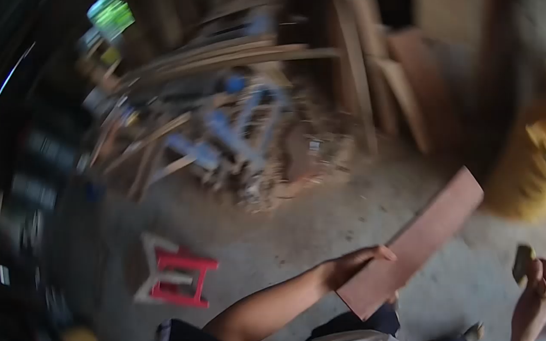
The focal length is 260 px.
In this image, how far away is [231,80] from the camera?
1.485m

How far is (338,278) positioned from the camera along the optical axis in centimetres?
41.1

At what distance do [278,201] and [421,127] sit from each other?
3.081ft

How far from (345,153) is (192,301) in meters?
1.356

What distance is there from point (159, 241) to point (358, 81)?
4.801ft

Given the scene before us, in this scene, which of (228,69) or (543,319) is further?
(228,69)

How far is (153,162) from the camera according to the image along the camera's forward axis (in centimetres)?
102.1

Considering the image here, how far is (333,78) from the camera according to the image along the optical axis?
1.482 metres

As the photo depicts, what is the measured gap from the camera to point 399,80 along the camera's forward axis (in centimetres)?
121.4

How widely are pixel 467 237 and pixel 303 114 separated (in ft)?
4.010

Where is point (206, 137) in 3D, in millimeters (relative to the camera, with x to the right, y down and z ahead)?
(-339, -167, 1297)

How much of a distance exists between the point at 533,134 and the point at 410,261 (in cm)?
69.5

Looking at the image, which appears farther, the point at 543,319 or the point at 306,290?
the point at 306,290

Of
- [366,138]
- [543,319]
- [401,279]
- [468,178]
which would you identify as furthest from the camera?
[366,138]

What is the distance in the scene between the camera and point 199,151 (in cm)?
125.7

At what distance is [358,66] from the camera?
124.3cm

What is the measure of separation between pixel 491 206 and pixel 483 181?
128 mm

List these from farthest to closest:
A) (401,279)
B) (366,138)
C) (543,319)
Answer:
(366,138)
(401,279)
(543,319)

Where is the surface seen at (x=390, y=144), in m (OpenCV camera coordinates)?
(0.632, -0.146, 1.330)

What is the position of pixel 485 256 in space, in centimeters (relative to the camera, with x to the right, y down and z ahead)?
(97.5, 40.1, 88.7)

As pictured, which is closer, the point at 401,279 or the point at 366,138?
the point at 401,279

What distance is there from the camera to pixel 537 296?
18.2 centimetres

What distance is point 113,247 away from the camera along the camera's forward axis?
2.260 metres
